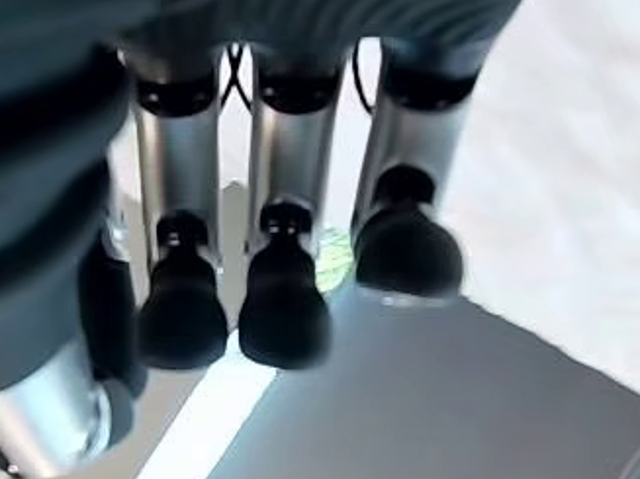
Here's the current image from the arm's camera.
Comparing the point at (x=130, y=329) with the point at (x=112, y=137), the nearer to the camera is the point at (x=112, y=137).
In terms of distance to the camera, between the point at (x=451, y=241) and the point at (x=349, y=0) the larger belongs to the point at (x=451, y=241).
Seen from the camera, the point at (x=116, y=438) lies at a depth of 10.5 centimeters.
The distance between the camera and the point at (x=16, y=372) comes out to 7.0 centimeters.
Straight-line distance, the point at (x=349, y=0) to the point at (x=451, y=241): 6.2 centimeters.
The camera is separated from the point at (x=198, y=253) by 13.0 centimeters.
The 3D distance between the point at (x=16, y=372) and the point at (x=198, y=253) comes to 6.2 centimeters.
